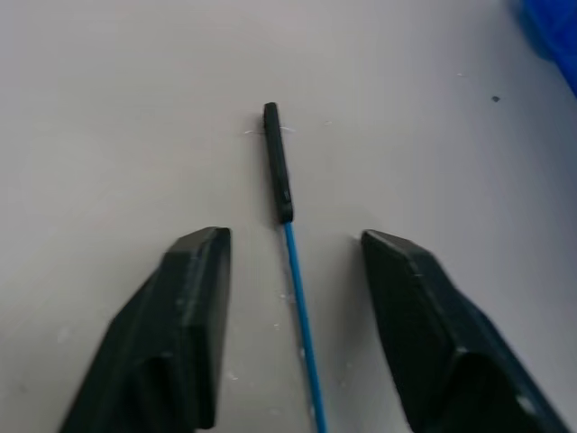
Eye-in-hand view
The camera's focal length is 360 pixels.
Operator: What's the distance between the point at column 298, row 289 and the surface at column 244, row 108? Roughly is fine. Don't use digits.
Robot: Six centimetres
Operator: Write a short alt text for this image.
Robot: Dark gripper fingers on either side of a thin blue rod or wire with a black tip.
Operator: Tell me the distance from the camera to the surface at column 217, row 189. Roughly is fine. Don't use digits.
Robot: Eleven centimetres
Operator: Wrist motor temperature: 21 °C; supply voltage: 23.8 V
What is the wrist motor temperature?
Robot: 21 °C
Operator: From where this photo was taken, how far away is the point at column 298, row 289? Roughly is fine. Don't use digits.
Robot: Ten centimetres
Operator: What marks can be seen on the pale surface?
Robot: It has a few small pale scuffs and a tiny dark speck.
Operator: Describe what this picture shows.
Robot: A thin blue rod or wire with a black end lies on a pale grey surface between two dark gripper fingers, with part of a bright blue object in the top right corner.
